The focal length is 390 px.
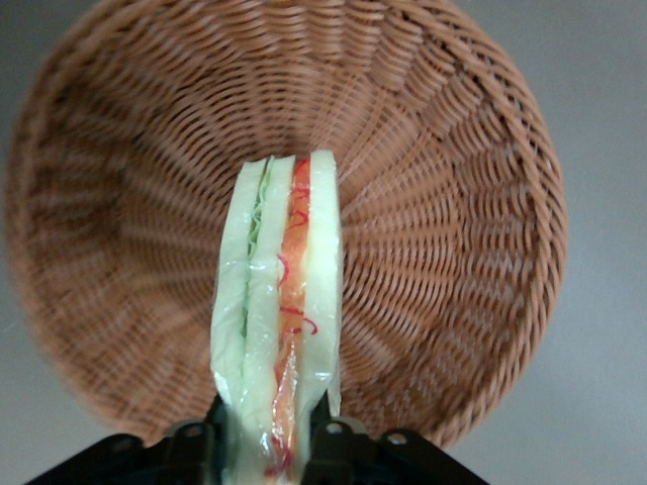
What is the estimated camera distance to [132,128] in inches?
8.74

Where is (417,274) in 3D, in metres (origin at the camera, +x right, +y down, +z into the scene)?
(0.057, 0.017, 0.246)

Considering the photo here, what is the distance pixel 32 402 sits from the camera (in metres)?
0.30

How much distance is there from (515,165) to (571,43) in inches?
3.83

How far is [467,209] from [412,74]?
8.5cm

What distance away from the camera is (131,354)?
0.24 meters

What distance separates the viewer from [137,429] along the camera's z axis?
0.23 m

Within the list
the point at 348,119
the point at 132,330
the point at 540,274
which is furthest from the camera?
the point at 132,330

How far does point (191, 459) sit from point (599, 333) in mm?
289

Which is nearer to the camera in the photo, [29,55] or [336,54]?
[336,54]

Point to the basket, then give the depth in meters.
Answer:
[445, 202], 0.236 meters

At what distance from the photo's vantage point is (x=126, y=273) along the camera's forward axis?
0.25 metres

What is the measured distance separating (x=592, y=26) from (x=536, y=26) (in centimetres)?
3.2

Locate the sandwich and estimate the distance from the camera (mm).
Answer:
[278,304], 139 mm

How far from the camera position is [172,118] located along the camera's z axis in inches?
8.93

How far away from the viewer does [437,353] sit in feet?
0.82

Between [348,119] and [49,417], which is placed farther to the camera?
[49,417]

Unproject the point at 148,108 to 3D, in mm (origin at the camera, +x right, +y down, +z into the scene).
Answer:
(-100, -78, 219)

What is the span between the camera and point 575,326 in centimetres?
27.4
